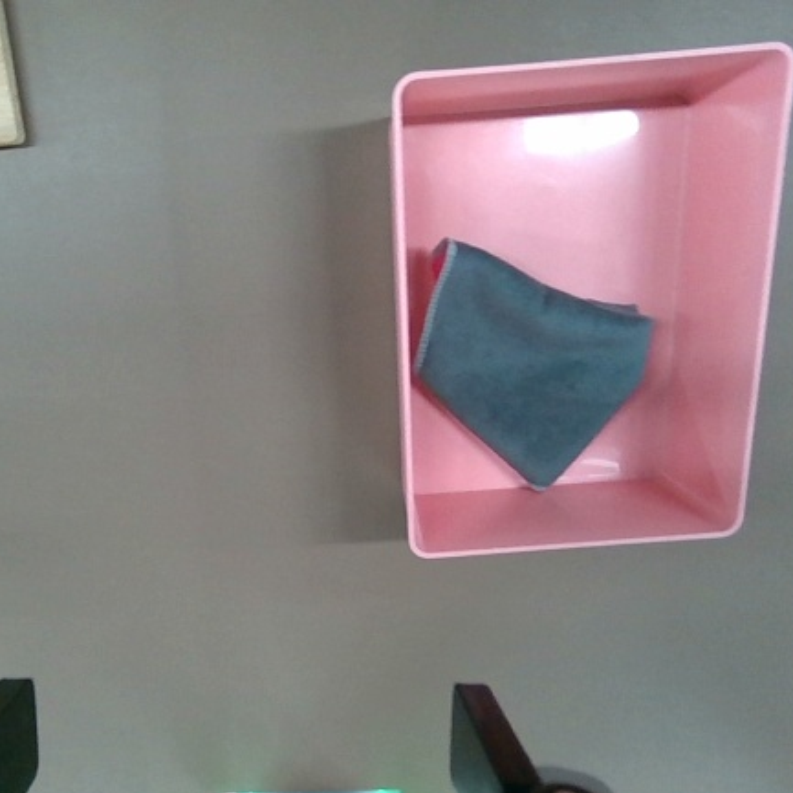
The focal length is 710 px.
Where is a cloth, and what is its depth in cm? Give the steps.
Pixel: (521, 378)
Edges: (422, 336), (618, 410)
Apparent size = sqrt((618 - 422)**2 + (410 - 336)**2) = 210 px
Physical size ~ 16.6 cm
Depth = focal length * physical size / apparent size = 710 * 16.6 / 210 = 56.1 cm
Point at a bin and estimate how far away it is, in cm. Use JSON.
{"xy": [586, 524], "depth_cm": 53.4}
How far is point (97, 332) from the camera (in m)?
0.566
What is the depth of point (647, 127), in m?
0.520
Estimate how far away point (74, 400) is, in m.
0.582
